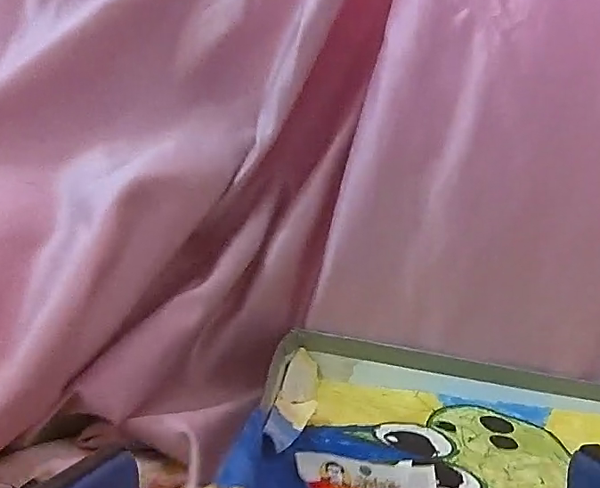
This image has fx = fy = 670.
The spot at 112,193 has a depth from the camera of 33.3 cm.
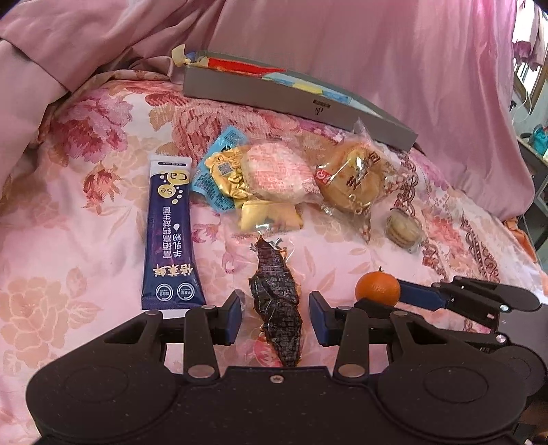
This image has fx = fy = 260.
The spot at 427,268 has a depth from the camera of 27.4 cm.
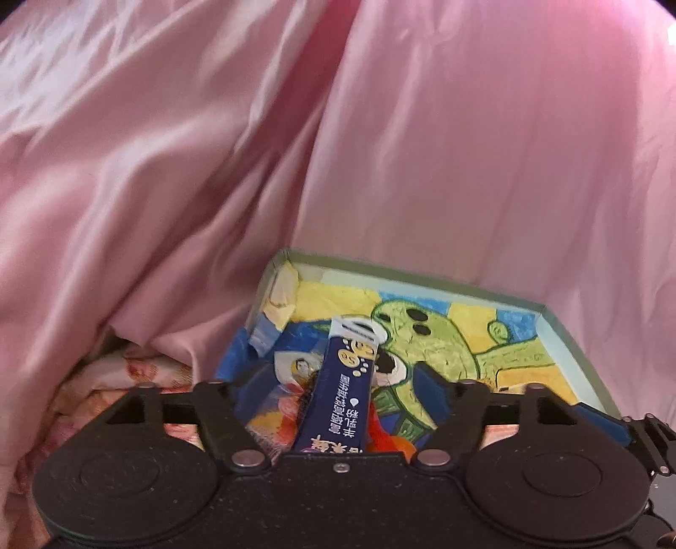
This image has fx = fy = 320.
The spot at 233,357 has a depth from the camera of 18.1 cm.
